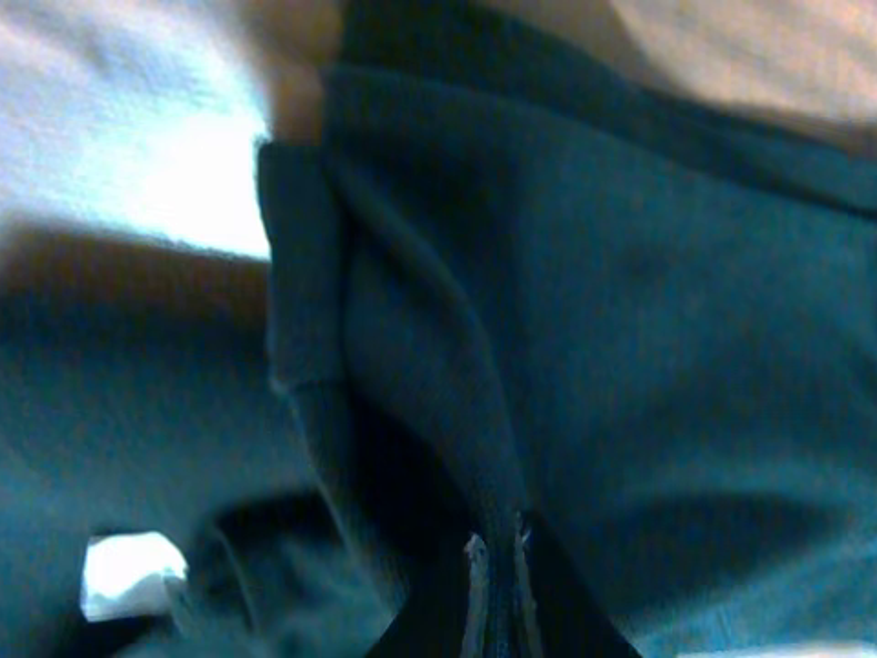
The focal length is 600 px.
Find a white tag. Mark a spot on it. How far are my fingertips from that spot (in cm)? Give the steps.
Where the fingertips would meet: pixel (495, 540), depth ≈ 9.5 cm
White tag: pixel (134, 565), depth ≈ 15.8 cm
Forward = object depth - fingertip depth = 15.8 - 9.5 = 6.3 cm
Right of the fingertips ≈ -9.8 cm
Down from the fingertips ≈ 3.0 cm
Straight-line distance = √(forward² + right² + down²) = √(6.3² + (-9.8)² + 3.0²) = 12.0 cm
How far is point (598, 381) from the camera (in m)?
0.16
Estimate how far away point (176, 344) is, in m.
0.13
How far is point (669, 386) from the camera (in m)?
0.16
